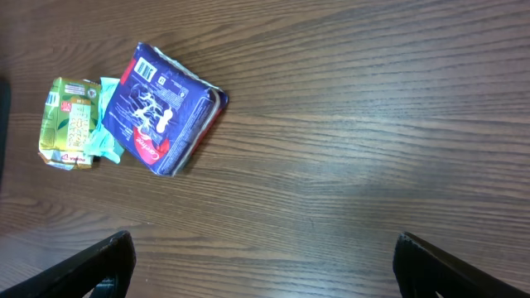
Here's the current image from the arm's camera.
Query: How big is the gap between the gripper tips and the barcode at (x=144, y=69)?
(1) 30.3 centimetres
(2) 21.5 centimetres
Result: 1
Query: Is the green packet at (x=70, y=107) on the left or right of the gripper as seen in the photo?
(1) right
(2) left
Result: 2
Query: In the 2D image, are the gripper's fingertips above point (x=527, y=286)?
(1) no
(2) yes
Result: 2
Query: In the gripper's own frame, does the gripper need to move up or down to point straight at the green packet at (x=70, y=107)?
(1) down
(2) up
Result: 1
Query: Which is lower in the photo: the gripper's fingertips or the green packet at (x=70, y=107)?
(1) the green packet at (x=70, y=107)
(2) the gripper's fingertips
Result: 2
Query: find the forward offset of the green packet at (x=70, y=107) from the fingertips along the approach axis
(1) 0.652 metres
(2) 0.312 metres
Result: 2
